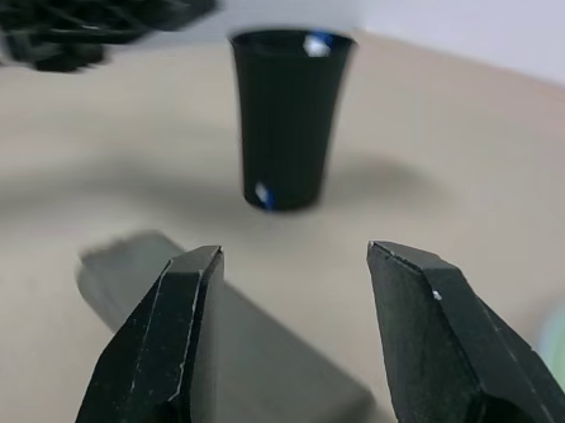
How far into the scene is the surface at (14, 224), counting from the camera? approximately 30.4 centimetres
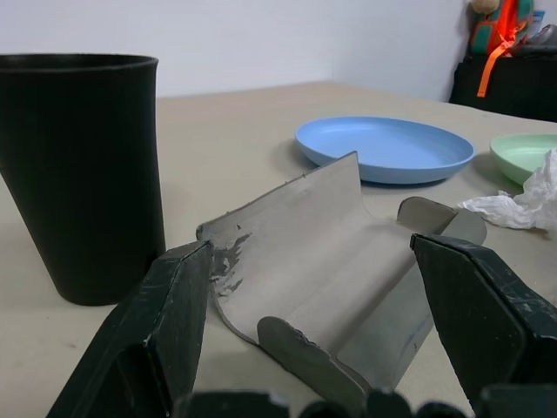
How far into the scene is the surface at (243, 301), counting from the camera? approximately 17.9 centimetres
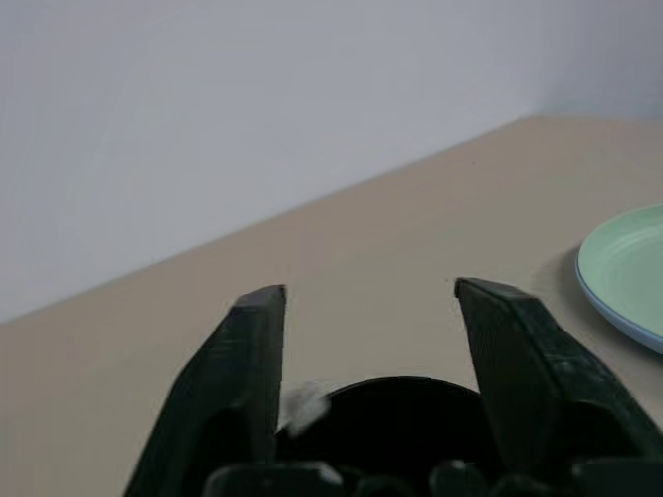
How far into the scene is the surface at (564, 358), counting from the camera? approximately 6.4 centimetres
